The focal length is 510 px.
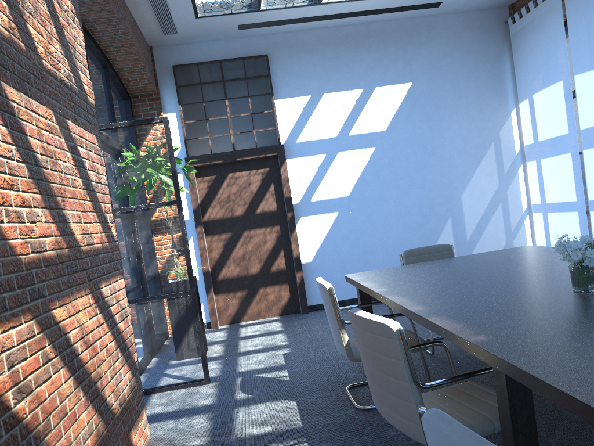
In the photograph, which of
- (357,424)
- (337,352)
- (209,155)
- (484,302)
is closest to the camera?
(484,302)

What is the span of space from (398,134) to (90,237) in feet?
17.9

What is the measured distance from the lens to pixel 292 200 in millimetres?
7391

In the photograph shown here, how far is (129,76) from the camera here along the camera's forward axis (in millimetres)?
6572

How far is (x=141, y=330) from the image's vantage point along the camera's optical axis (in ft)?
15.4

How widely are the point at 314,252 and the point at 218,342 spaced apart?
6.49 feet

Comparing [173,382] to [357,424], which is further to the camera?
[173,382]

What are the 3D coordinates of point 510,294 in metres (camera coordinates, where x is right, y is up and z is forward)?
(1.18, -0.28, 2.84)

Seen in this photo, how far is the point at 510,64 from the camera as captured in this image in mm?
7627

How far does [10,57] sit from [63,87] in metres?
0.69

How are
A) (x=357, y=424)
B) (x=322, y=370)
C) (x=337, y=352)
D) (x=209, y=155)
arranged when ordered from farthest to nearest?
(x=209, y=155)
(x=337, y=352)
(x=322, y=370)
(x=357, y=424)

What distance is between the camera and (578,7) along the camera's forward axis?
603cm

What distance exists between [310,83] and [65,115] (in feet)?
16.3

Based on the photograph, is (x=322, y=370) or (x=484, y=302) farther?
(x=322, y=370)

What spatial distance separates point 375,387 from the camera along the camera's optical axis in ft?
8.11

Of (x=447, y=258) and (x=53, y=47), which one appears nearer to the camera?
(x=53, y=47)

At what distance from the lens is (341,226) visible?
294 inches

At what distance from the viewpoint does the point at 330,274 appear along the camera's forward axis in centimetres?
749

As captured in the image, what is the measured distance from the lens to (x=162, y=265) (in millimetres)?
4679

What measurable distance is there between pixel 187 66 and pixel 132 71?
0.91m

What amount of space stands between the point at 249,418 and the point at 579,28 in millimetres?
5776

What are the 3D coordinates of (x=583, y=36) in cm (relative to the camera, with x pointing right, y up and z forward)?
(335, 242, 601)

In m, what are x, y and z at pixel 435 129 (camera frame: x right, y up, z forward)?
(2.04, 1.68, 7.56)
